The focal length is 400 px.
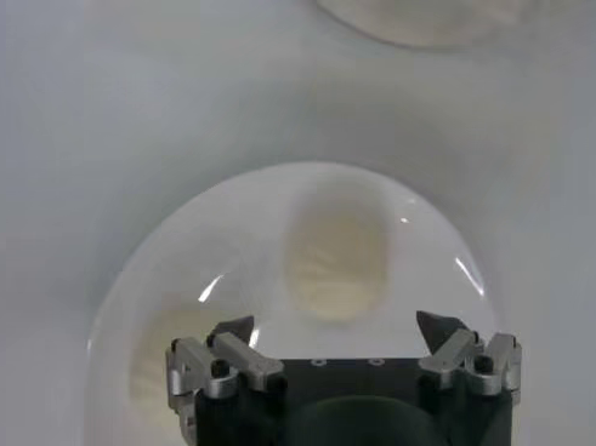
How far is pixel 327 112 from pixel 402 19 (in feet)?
0.36

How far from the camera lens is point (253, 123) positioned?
312 mm

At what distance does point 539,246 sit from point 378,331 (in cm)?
18.8

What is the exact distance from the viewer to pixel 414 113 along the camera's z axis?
345 mm

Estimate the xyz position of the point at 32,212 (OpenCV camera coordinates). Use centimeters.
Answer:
(-17.8, -0.7, 27.6)

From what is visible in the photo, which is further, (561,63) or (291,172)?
(561,63)

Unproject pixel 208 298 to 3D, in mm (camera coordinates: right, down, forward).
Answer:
(-66, 56, 297)

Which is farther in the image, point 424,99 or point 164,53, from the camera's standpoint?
point 424,99

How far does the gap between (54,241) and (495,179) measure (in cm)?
36.5

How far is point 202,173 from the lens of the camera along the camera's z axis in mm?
302

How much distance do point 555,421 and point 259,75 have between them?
0.43m

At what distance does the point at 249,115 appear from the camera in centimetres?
31.1

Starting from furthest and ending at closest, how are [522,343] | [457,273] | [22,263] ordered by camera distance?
[522,343], [457,273], [22,263]

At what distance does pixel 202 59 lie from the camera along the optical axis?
0.995 feet

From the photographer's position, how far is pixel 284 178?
12.00 inches

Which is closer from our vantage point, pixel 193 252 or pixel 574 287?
pixel 193 252

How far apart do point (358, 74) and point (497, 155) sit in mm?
152

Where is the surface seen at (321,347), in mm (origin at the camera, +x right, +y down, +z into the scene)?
(19, 99, 317)

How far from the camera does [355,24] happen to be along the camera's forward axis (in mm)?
330

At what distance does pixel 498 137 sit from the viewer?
36.6cm

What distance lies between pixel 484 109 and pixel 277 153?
0.661ft

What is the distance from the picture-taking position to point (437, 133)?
1.148 ft

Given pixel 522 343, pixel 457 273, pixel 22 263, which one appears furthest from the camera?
pixel 522 343
